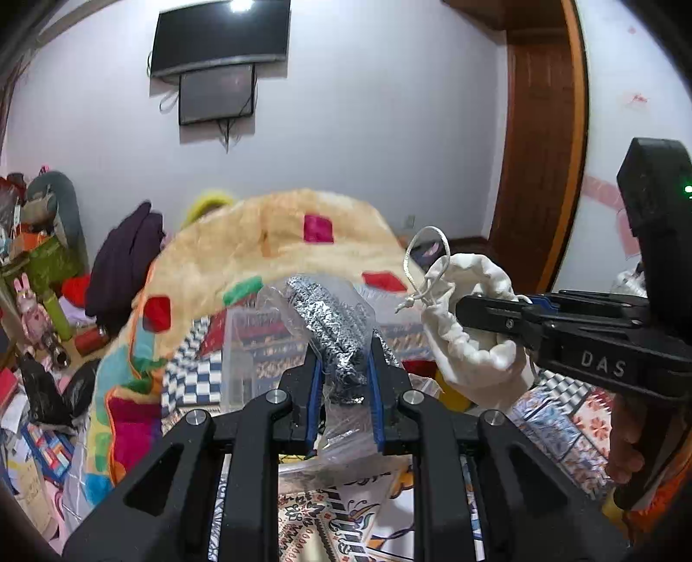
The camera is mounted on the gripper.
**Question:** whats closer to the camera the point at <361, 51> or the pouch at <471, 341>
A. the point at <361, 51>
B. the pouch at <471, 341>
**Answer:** B

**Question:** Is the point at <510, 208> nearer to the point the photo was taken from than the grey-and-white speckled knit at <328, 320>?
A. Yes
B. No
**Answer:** B

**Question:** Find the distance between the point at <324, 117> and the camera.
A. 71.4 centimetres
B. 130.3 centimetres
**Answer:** B

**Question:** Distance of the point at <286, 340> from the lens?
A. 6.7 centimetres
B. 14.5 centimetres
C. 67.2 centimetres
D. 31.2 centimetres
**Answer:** D

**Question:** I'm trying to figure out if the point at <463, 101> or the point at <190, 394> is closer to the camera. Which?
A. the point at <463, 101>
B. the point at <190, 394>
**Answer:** B

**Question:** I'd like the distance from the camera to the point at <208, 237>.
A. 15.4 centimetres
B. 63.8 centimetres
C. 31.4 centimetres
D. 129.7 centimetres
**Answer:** B

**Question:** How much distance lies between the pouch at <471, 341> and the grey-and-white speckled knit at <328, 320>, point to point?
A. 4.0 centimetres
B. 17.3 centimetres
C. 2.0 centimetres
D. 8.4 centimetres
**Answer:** D

